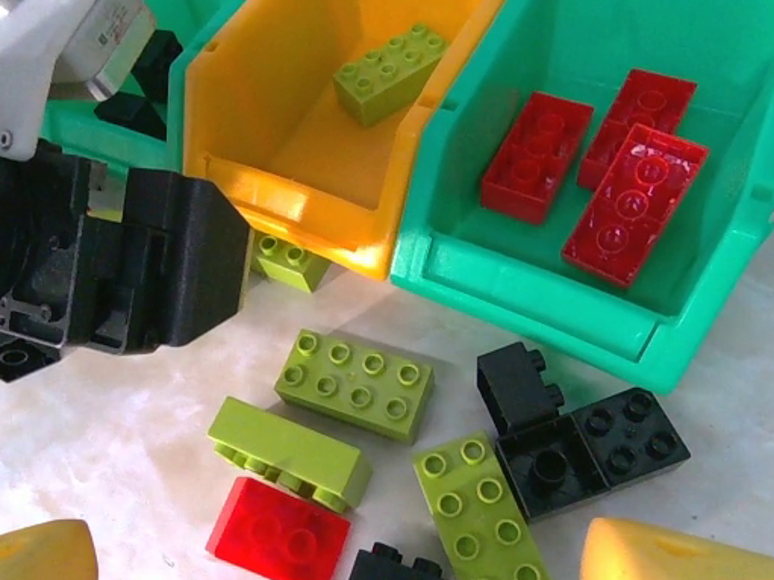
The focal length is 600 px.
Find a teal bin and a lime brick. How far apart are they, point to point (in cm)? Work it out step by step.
Teal bin: at (727, 23), depth ≈ 26.3 cm
Lime brick: at (489, 545), depth ≈ 21.7 cm
Offset in the image plane ≈ 24.6 cm
Depth offset = 26.3 - 21.7 = 4.6 cm
Straight-line distance = √(offset in the image plane² + depth offset²) = √(24.6² + 4.6²) = 25.0 cm
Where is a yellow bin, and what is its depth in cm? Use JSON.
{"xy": [324, 155], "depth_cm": 34.1}
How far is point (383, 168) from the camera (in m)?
0.327
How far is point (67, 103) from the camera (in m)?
0.351
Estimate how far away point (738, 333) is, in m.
0.252
